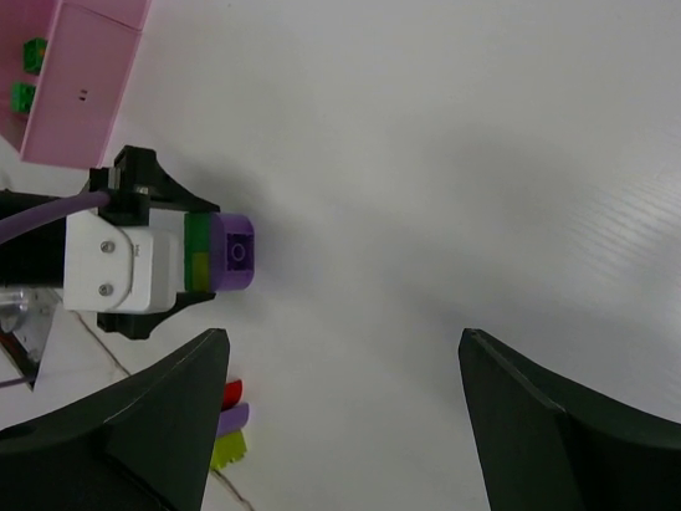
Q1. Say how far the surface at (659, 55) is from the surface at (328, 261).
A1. 23.0 cm

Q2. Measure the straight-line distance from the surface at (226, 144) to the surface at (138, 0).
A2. 17.7 cm

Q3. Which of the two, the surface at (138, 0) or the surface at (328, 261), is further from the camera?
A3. the surface at (138, 0)

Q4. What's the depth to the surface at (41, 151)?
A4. 46.7 cm

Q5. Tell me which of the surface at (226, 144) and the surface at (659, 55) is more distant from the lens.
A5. the surface at (226, 144)

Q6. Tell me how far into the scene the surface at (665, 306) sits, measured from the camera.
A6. 24.1 cm

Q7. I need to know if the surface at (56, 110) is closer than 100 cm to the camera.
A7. yes

